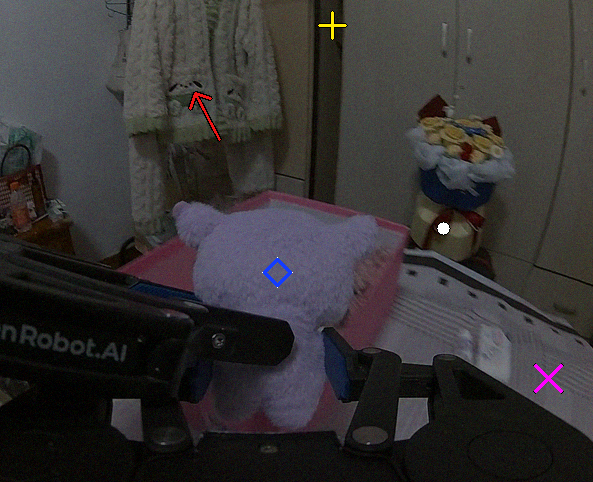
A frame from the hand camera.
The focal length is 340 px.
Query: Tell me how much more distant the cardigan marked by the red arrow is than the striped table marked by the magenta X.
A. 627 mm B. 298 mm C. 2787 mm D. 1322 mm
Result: A
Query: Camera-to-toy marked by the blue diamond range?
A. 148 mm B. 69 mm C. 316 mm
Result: A
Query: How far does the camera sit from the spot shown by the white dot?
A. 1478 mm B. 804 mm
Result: B
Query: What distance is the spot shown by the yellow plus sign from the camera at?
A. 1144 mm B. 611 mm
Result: A
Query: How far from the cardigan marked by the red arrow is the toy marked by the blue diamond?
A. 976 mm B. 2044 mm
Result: A
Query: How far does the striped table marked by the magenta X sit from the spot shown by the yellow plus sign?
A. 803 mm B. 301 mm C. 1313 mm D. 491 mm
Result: C
